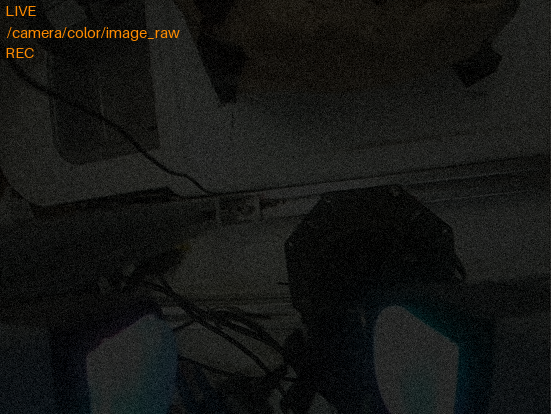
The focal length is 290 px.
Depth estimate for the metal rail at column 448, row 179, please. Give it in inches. 10.4 in
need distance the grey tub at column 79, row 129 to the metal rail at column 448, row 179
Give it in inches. 17.8 in
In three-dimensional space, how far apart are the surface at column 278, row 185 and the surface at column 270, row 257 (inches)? 3.3 in
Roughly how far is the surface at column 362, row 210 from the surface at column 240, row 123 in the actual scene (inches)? 6.0 in
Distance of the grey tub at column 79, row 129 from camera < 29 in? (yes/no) Yes
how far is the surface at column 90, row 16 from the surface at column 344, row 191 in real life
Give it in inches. 15.1 in
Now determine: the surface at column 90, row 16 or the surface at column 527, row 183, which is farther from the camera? The surface at column 90, row 16
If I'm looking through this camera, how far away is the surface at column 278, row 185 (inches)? 11.8 in
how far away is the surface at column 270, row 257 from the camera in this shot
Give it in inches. 12.9 in
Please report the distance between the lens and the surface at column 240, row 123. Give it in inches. 11.8 in
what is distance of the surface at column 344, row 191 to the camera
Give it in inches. 10.9 in
